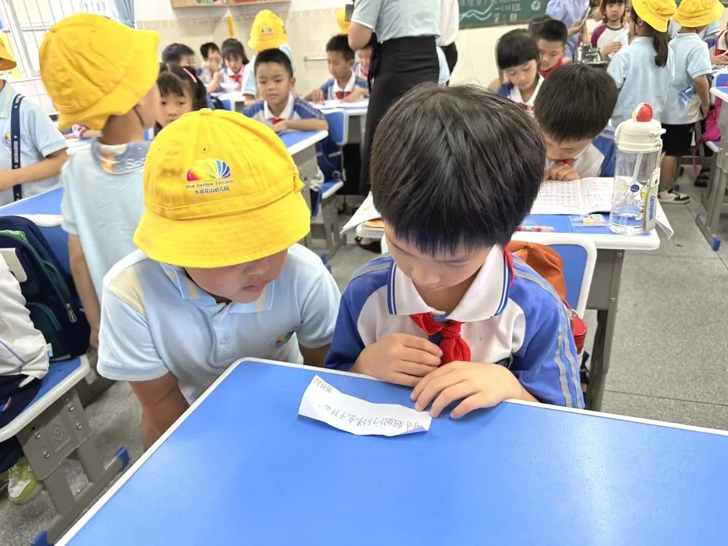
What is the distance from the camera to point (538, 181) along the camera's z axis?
0.63 metres

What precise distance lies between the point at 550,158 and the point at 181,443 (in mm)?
1424

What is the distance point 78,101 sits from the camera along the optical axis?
116cm

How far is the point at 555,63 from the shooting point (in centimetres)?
346

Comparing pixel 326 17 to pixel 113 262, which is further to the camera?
pixel 326 17

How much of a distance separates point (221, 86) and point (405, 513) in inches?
219

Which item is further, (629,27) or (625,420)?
(629,27)

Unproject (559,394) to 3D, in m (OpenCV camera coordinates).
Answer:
(0.30, 0.18, 0.75)

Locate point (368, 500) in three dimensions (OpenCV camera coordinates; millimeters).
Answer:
(5, 245, 538)

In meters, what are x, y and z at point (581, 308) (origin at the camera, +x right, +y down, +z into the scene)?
(0.49, 0.08, 1.12)

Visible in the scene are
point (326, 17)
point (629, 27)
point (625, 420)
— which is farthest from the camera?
point (326, 17)

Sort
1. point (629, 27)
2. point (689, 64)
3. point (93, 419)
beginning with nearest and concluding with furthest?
1. point (93, 419)
2. point (689, 64)
3. point (629, 27)

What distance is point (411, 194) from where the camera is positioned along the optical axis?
23.1 inches

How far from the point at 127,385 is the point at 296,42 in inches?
208

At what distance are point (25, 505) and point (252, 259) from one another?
1.33 meters

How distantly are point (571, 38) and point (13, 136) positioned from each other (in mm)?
4689

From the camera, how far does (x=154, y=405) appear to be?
96cm

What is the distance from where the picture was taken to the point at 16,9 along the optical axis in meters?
4.11

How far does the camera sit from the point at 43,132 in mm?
1887

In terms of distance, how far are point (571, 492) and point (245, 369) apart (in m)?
0.48

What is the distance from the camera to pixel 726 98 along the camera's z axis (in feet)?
8.45

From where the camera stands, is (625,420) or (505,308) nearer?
(625,420)

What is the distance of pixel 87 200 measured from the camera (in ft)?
4.21
